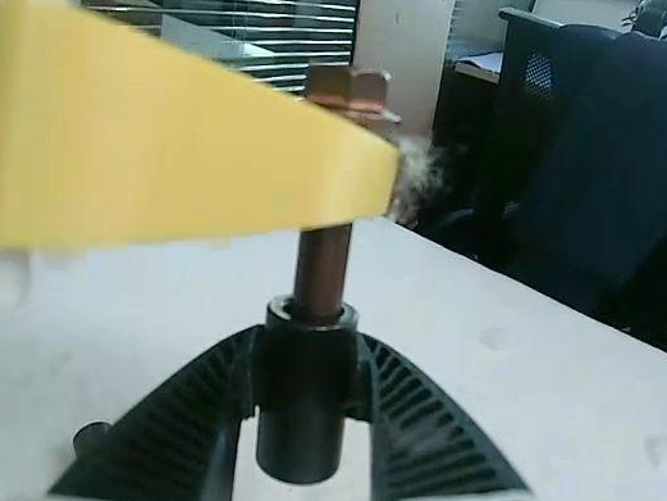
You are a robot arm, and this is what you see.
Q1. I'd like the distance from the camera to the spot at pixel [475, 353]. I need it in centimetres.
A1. 38.2 centimetres.

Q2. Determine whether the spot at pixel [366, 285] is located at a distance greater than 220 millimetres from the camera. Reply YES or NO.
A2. YES.

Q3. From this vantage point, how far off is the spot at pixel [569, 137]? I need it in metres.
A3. 0.531 metres.

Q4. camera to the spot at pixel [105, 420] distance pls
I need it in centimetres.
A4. 26.4 centimetres.

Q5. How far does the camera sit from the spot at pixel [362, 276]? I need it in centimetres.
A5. 43.9 centimetres.

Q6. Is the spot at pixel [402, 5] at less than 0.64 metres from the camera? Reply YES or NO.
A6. NO.

